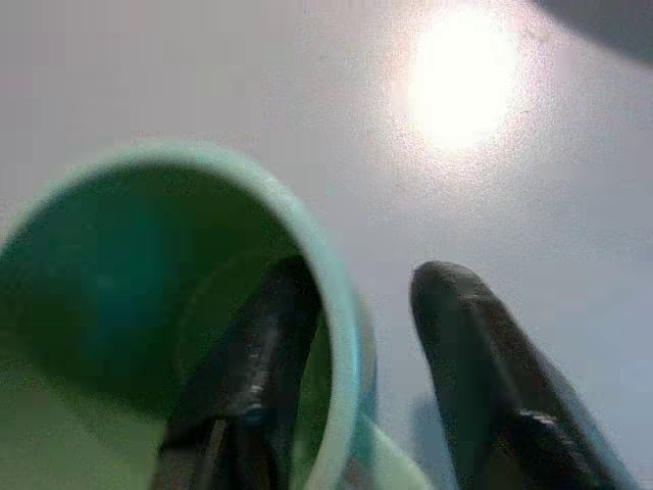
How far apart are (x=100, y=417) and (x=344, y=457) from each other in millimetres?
84

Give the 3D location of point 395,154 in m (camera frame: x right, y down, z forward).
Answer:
(0.026, -0.036, 0.163)

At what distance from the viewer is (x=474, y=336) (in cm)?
7.0

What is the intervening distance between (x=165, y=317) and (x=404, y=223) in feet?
0.301

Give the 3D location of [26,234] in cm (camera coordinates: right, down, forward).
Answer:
(-7.0, -0.3, 9.6)

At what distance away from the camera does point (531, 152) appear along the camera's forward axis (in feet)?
0.497

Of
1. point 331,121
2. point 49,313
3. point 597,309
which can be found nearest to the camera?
point 49,313

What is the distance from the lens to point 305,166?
0.173m

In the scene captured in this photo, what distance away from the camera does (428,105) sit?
16.4 centimetres

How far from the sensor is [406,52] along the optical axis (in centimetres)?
17.2

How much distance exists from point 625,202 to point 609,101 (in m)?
0.038

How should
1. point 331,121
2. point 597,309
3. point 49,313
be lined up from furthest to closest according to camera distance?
point 331,121 → point 597,309 → point 49,313

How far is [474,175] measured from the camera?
0.505ft

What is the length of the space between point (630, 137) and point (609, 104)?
14 millimetres

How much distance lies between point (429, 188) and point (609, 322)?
74mm

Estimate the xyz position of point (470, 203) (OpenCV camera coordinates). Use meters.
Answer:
(0.051, -0.016, 0.152)

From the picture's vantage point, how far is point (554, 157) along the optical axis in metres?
0.149

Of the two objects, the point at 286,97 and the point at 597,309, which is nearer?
the point at 597,309

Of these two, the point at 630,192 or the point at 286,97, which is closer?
the point at 630,192

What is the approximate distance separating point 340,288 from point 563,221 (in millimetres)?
103

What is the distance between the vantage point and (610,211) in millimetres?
141

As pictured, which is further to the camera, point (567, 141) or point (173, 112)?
point (173, 112)

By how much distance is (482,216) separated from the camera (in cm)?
15.0
